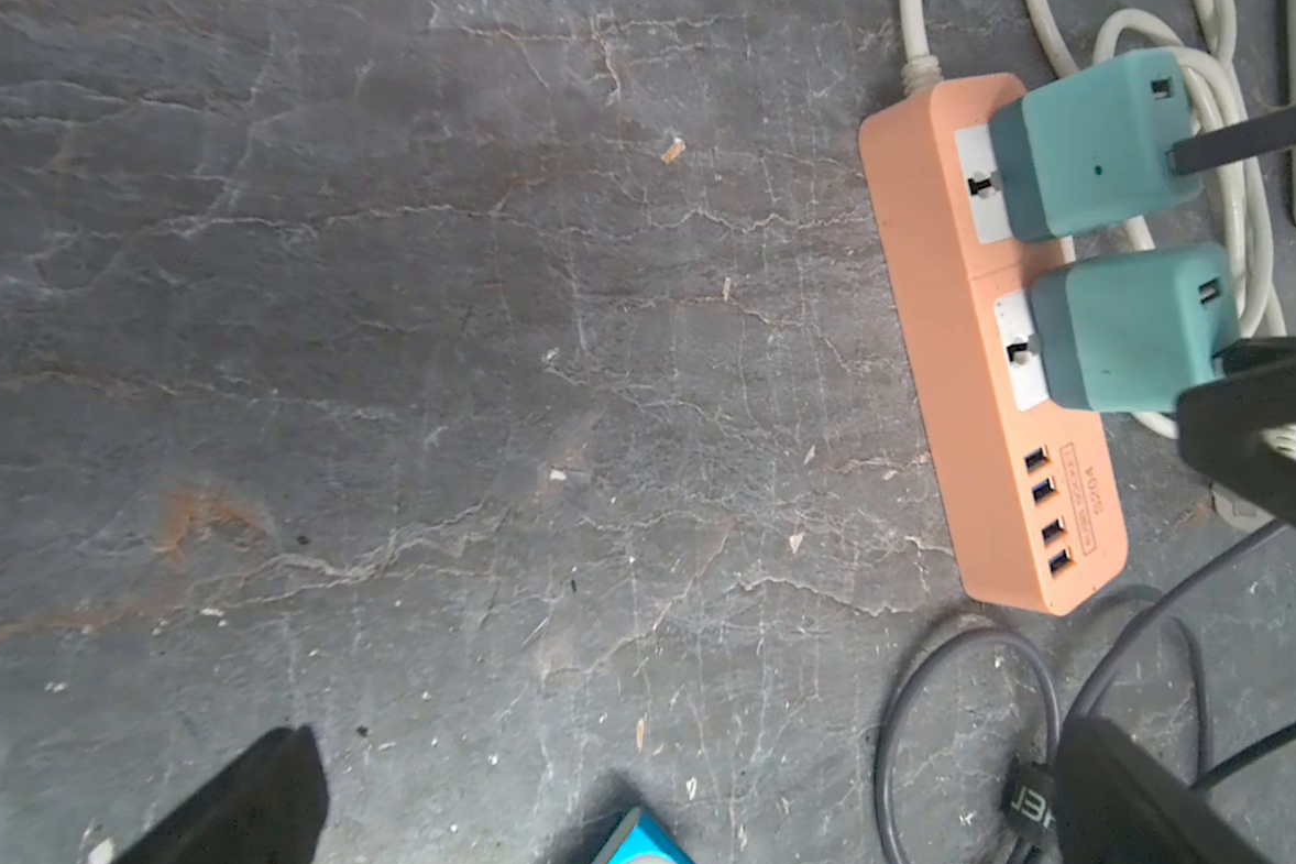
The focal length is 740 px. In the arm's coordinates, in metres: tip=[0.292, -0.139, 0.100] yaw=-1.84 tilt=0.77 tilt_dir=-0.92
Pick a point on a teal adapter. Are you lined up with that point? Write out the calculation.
Teal adapter: at (1083, 141)
Where the gripper would land, going straight down: (483, 634)
Error right in the picture ~ 0.150 m
Error up in the picture ~ 0.121 m
Picture right, in the arm's axes = (cos(yaw), sin(yaw)) = (cos(-1.84), sin(-1.84)) = (-0.266, -0.964)
Picture up, in the arm's axes = (-sin(yaw), cos(yaw)) = (0.964, -0.266)
Move = error right * picture right + error up * picture up = 0.150 * (-0.266, -0.964) + 0.121 * (0.964, -0.266) = (0.077, -0.177) m
Target = tip + move = (0.292, -0.139) + (0.077, -0.177) = (0.369, -0.316) m
Length of the move = sqrt(0.077**2 + (-0.177)**2) = 0.193 m
Lined up (within 0.02 m)? 0.193 >= 0.02, so no
